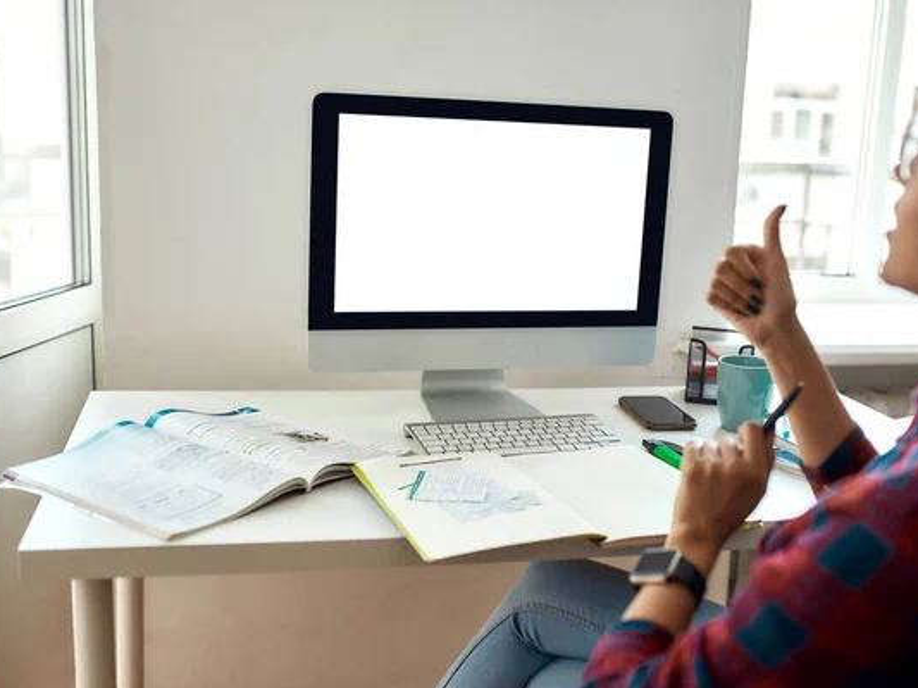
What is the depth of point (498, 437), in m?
1.39
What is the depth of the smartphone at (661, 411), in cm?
154.8
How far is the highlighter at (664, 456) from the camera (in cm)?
135.6
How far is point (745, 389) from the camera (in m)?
1.49
